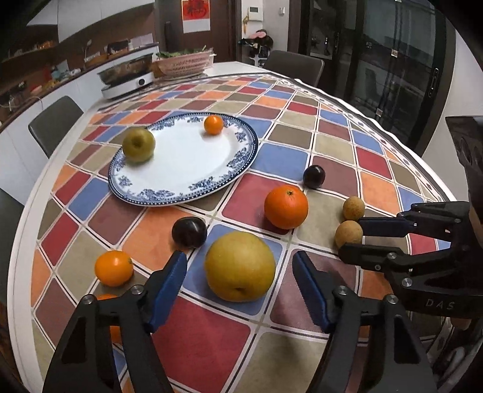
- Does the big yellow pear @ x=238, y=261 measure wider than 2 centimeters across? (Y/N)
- Y
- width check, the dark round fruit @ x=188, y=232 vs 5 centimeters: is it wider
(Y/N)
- N
